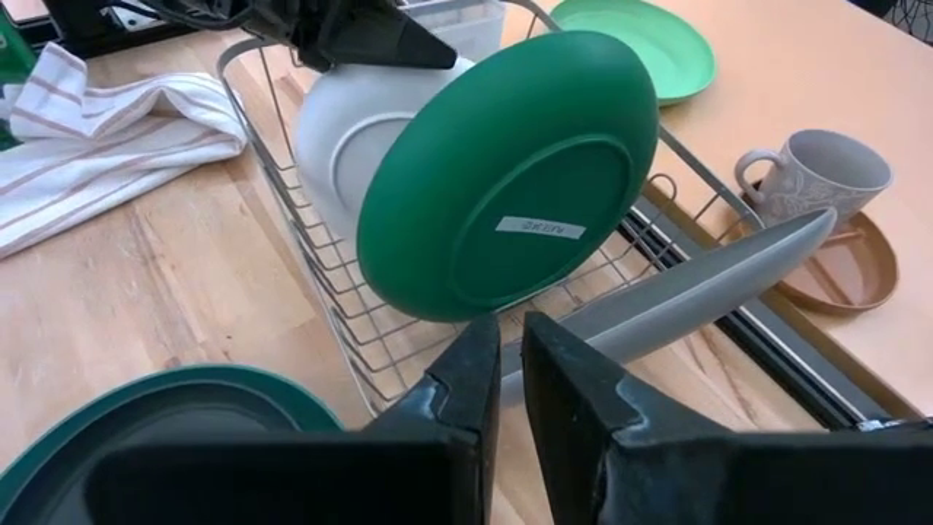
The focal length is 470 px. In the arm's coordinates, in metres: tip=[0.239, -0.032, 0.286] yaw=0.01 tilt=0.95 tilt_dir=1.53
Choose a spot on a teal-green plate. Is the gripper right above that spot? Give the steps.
Teal-green plate: at (513, 169)
Going straight down, the gripper lands at: (452, 509)
Gap right in the picture ≈ 0.024 m
Gap up in the picture ≈ 0.152 m
Picture right, in the arm's axes = (cos(yaw), sin(yaw)) = (cos(0.01), sin(0.01)) = (1.000, 0.010)
Picture up, in the arm's axes = (-sin(yaw), cos(yaw)) = (-0.010, 1.000)
Move = gap right * picture right + gap up * picture up = 0.024 * (1.000, 0.010) + 0.152 * (-0.010, 1.000) = (0.022, 0.152) m
Goal = tip + move = (0.239, -0.032) + (0.022, 0.152) = (0.261, 0.120) m
Length of the move = sqrt(0.022^2 + 0.152^2) = 0.154 m
Lined up (within 0.02 m)? 0.154 >= 0.02, so no
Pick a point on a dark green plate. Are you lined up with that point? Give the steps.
Dark green plate: at (185, 401)
Going straight down, the gripper lands at: (452, 509)
Gap right in the picture ≈ -0.200 m
Gap up in the picture ≈ 0.064 m
Picture right, in the arm's axes = (cos(yaw), sin(yaw)) = (cos(0.01), sin(0.01)) = (1.000, 0.010)
Picture up, in the arm's axes = (-sin(yaw), cos(yaw)) = (-0.010, 1.000)
Move = gap right * picture right + gap up * picture up = -0.200 * (1.000, 0.010) + 0.064 * (-0.010, 1.000) = (-0.201, 0.062) m
Goal = tip + move = (0.239, -0.032) + (-0.201, 0.062) = (0.038, 0.030) m
Length of the move = sqrt((-0.201)^2 + 0.062^2) = 0.210 m
Lined up (within 0.02 m)? 0.210 >= 0.02, so no
